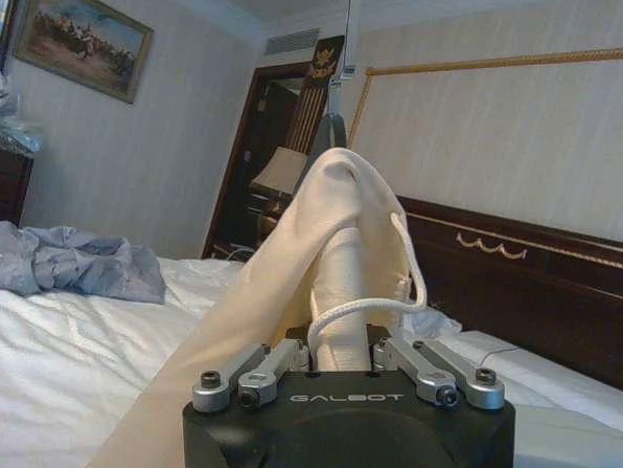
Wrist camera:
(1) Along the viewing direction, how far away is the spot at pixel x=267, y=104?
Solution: 3.89 metres
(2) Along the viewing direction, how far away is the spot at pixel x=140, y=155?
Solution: 3.45 metres
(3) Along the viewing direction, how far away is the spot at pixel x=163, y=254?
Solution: 3.75 metres
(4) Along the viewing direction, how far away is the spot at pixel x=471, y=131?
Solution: 2.15 metres
